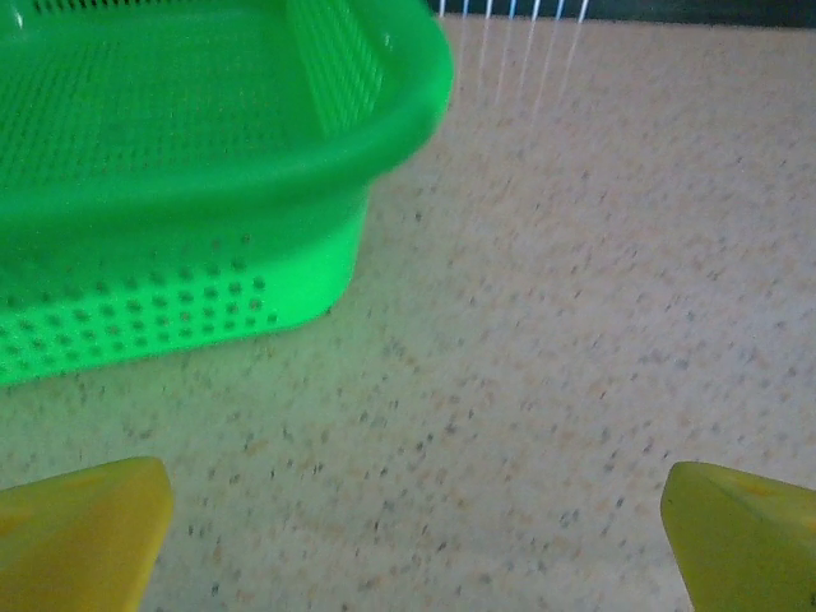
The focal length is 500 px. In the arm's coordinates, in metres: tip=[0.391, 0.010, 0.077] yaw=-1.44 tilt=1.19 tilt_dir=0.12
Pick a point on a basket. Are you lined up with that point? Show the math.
Basket: pixel (196, 145)
Where the gripper would land, going straight down: (406, 573)
Offset right in the image ≈ -0.116 m
Offset up in the image ≈ 0.200 m
Image right, in the arm's axes = (cos(yaw), sin(yaw)) = (cos(-1.44), sin(-1.44)) = (0.130, -0.991)
Image up, in the arm's axes = (-sin(yaw), cos(yaw)) = (0.991, 0.130)
Move = offset right × image right + offset up × image up = -0.116 × (0.130, -0.991) + 0.200 × (0.991, 0.130) = (0.183, 0.141) m
Goal = tip + move = (0.391, 0.010) + (0.183, 0.141) = (0.574, 0.151) m
Distance to move = √(0.183² + 0.141²) = 0.231 m
Lined up (within 0.02 m)? 0.231 ≥ 0.02, so no
